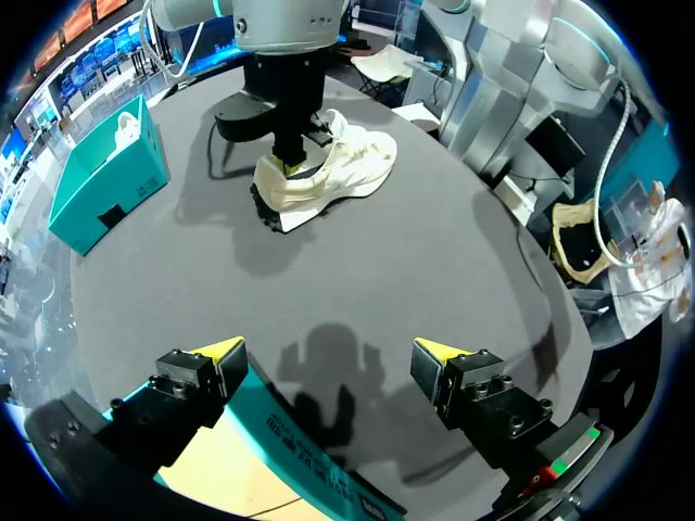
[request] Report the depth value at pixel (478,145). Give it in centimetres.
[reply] 66.0 centimetres.
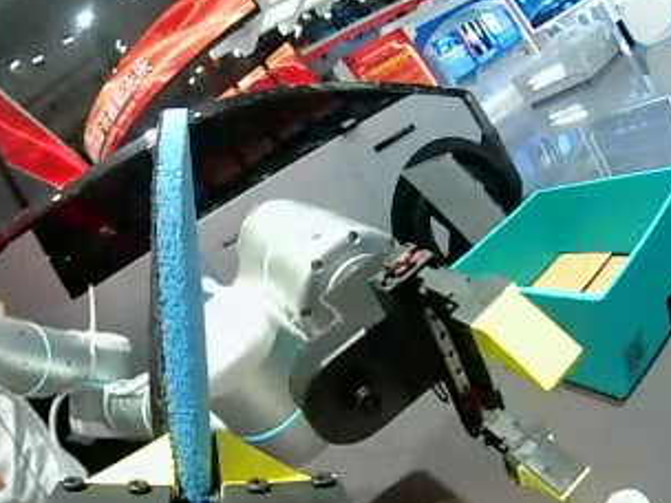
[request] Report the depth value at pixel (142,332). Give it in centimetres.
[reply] 242.0 centimetres.
